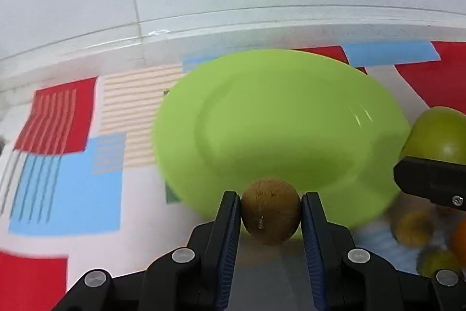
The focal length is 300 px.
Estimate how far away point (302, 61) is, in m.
0.311
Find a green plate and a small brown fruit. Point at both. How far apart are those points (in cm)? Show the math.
Green plate: at (304, 118), depth: about 26.4 cm
Small brown fruit: at (269, 201), depth: about 11.0 cm
Gap across the image: about 4.7 cm
Depth gap = 26.4 - 11.0 = 15.4 cm
Straight-line distance = sqrt(gap across the image^2 + depth gap^2) = sqrt(4.7^2 + 15.4^2) = 16.1 cm
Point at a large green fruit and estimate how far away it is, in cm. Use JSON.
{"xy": [443, 134], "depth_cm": 12.2}
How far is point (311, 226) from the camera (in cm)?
9.3
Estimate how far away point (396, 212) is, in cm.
20.0
